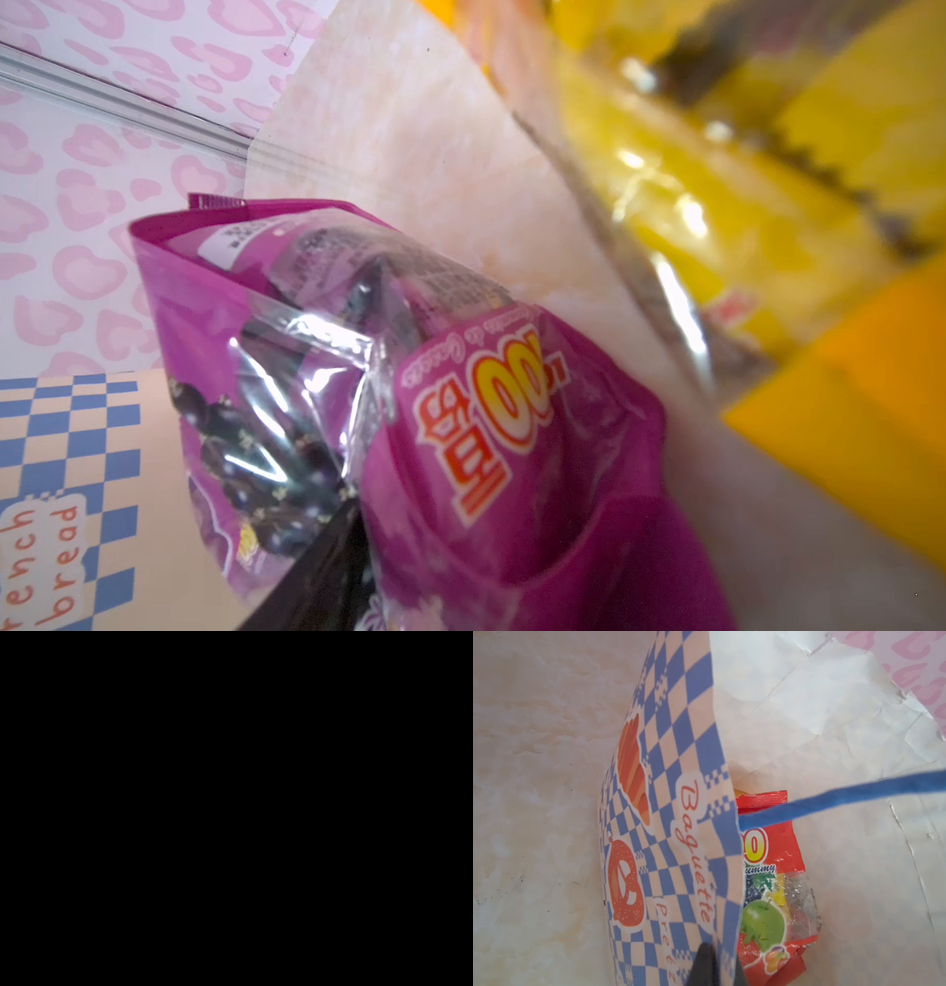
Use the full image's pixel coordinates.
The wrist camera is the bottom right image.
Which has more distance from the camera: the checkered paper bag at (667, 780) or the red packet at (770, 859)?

Farther: the red packet

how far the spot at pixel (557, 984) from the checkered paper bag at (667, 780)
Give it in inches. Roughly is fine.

About 11 in, straight-line.

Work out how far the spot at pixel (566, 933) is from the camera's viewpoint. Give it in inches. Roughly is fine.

11 in, roughly.

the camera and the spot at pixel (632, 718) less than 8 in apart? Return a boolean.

true

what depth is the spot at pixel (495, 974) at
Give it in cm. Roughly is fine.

Roughly 25 cm.

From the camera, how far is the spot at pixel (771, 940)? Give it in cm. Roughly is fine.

It's 20 cm away.

